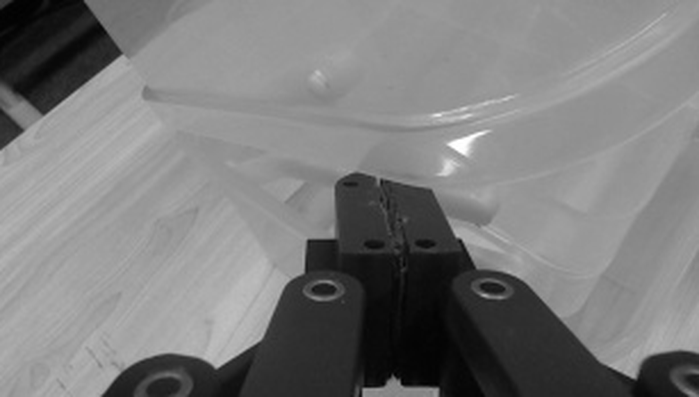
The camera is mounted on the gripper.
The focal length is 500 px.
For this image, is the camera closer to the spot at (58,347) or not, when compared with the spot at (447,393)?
nope
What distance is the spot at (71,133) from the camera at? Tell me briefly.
Approximately 36.8 cm.
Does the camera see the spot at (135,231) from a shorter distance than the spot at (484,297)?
nope
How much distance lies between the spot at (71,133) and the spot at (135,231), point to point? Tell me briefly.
Roughly 12.2 cm in a straight line.
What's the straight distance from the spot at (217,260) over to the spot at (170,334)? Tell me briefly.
About 4.7 cm apart.
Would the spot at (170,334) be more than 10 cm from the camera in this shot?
yep
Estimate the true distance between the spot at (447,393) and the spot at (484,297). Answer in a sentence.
My estimate is 2.0 cm.
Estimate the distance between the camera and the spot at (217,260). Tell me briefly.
Around 28.1 cm.
